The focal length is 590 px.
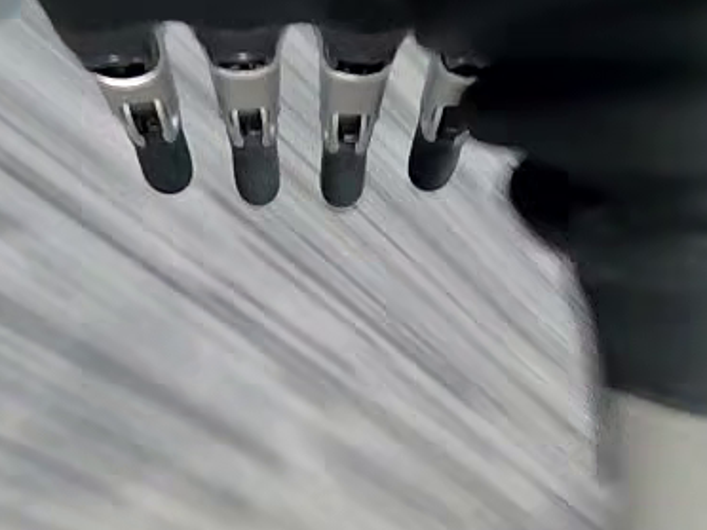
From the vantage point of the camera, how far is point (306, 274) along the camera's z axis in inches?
26.98

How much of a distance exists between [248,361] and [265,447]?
0.393 ft

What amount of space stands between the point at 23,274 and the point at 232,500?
0.360 meters

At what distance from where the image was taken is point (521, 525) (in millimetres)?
996

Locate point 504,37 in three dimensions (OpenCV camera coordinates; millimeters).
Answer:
(14, -20, 57)

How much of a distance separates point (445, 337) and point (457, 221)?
158 mm

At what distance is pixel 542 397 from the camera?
3.058 feet

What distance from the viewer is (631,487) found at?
0.074m

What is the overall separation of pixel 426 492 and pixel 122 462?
449 millimetres

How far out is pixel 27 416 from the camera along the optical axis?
568 millimetres

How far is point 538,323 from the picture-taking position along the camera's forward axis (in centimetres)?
88.6

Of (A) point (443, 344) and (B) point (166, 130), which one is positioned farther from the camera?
(A) point (443, 344)

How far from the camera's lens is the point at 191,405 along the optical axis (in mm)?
651

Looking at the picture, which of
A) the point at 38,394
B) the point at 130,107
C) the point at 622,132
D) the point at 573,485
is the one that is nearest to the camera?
the point at 622,132

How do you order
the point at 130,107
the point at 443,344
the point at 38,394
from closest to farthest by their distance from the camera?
1. the point at 130,107
2. the point at 38,394
3. the point at 443,344

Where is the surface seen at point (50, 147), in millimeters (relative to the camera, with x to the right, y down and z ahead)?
(-268, -103, 532)

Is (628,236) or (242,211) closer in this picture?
(628,236)

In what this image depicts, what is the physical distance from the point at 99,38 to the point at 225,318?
560 mm

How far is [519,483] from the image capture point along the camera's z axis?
961 millimetres

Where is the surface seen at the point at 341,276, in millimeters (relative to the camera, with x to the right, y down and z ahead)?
(-16, 15, 707)

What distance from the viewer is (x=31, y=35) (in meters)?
0.510

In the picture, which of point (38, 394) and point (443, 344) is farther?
point (443, 344)

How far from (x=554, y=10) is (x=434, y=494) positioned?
0.905 m
